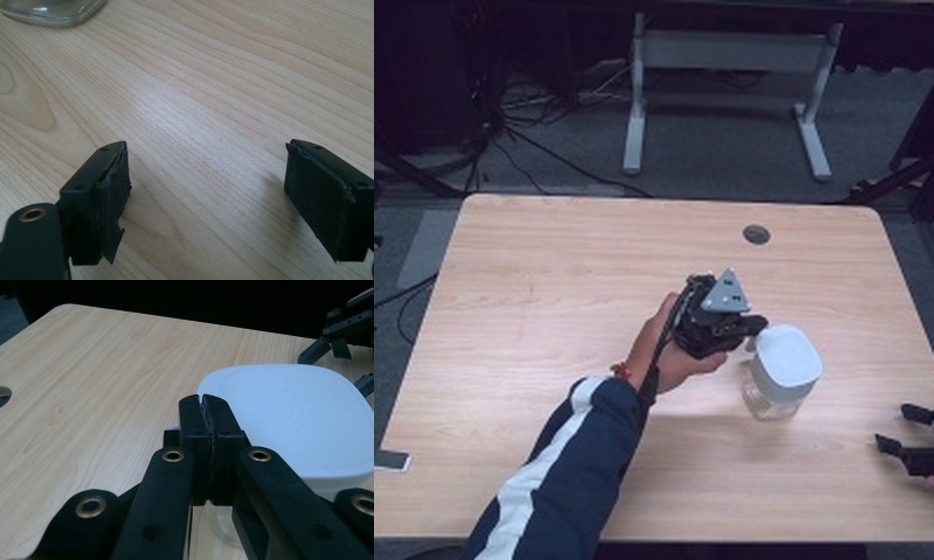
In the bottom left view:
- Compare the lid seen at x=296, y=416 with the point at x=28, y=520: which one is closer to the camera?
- the lid seen at x=296, y=416
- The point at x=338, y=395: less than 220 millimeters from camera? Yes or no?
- yes
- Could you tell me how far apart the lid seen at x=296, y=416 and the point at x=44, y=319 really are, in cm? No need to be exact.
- 47 centimeters
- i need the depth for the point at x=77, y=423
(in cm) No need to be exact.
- 28 centimeters
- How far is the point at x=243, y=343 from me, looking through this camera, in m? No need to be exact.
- 0.37 meters
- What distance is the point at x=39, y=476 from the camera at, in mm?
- 236 millimeters
